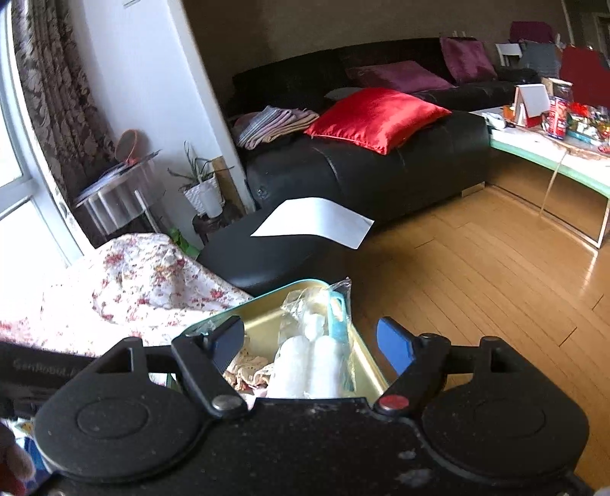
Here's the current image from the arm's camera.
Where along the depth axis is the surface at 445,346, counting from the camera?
Roughly 0.090 m.

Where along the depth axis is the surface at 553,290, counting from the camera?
Roughly 0.574 m.

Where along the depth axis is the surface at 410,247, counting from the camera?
Roughly 0.907 m.

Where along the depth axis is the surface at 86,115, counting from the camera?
Roughly 0.763 m.

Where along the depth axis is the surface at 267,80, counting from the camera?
Roughly 1.768 m.

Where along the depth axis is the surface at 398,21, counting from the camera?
Roughly 1.827 m.

